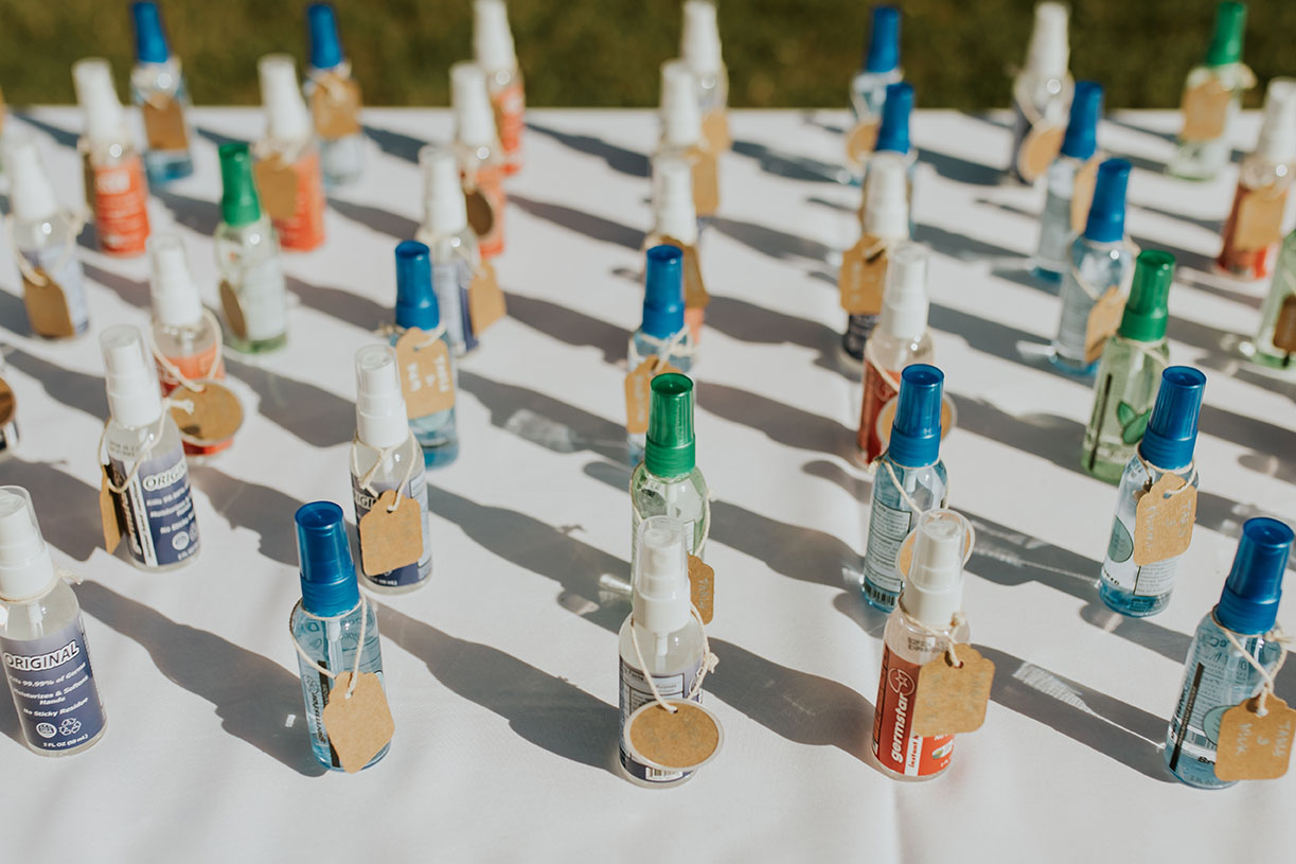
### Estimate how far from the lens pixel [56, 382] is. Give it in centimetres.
118 cm

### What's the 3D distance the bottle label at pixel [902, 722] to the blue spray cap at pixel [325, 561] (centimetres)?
24 cm

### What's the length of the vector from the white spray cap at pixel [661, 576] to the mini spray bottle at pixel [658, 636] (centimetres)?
3 cm

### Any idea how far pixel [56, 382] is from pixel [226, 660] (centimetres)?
28 cm

